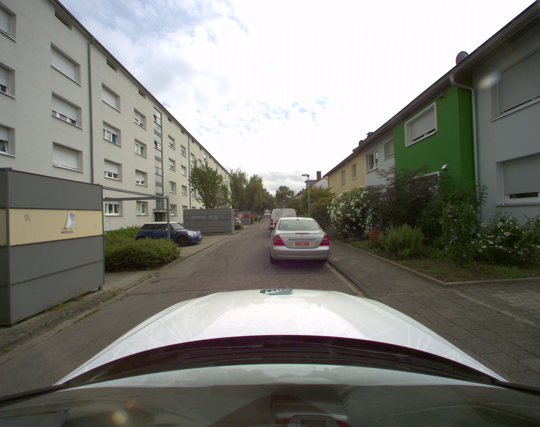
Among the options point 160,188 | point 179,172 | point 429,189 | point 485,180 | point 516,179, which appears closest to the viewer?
point 516,179

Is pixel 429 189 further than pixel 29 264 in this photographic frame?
Yes

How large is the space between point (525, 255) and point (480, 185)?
1.91m

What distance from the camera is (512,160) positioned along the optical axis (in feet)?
19.6

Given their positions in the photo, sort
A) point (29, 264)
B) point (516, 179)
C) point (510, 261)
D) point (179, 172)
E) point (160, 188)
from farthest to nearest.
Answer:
point (179, 172), point (160, 188), point (516, 179), point (510, 261), point (29, 264)

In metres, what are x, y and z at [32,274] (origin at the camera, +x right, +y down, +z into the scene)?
(-3.75, 0.96, 3.14)

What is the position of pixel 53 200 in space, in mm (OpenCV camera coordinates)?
(-3826, -204, 3506)

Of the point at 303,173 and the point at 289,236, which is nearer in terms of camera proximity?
the point at 289,236

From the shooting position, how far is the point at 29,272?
3128mm

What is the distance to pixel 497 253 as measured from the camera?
4.91 metres

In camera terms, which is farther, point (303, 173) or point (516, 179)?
point (303, 173)

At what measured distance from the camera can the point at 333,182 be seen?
73.9 feet

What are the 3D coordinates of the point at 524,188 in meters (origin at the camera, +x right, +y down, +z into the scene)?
(7.11, -0.66, 5.74)

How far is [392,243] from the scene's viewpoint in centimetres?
600

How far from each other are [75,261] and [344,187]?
18.9 meters

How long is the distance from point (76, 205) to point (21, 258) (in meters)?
1.23

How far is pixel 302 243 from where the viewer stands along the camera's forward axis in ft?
18.0

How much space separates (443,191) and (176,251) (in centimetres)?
985

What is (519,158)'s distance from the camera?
5824mm

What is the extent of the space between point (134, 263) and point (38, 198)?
141 inches

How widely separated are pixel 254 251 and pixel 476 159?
8488 millimetres

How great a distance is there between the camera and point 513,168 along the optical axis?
5.98 m

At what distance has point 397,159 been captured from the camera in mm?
10187
